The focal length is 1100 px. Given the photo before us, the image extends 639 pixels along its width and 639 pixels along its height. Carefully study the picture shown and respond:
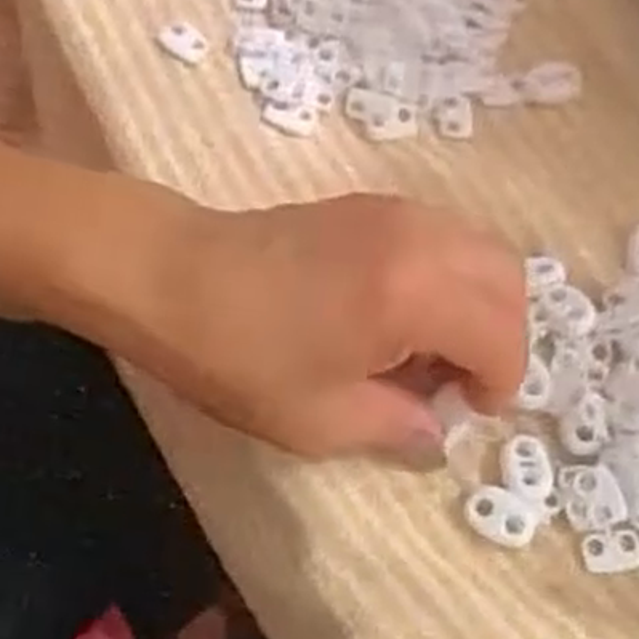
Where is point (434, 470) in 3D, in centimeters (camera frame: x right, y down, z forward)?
(3.6, 4.7, 34.1)

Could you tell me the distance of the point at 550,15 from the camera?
0.420 metres

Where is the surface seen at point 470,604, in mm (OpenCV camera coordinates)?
(44, 84, 320)

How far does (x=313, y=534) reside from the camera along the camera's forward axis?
1.089 ft

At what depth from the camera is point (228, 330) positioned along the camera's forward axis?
0.283 m

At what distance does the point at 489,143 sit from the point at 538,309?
7.0cm

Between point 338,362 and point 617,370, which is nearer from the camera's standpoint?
point 338,362

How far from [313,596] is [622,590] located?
0.094 meters

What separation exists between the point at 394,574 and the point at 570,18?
0.223 m

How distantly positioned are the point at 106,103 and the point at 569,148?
6.58 inches

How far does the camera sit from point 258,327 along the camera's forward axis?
0.926ft

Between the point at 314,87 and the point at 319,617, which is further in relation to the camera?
the point at 314,87

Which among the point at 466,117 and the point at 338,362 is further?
the point at 466,117

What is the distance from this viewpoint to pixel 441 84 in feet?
1.318

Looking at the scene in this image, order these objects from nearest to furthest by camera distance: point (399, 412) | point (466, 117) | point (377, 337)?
point (377, 337) < point (399, 412) < point (466, 117)

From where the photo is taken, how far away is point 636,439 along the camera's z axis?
33.6 cm

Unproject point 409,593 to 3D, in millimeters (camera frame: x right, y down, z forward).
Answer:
(27, 82, 323)

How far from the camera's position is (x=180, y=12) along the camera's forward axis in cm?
41.4

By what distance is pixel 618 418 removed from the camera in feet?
1.114

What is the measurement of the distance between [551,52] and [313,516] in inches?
7.76

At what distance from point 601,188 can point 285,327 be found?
16.1cm

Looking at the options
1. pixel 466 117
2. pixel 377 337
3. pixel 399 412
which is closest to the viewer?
pixel 377 337

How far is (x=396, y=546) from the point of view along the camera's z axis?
1.084 feet
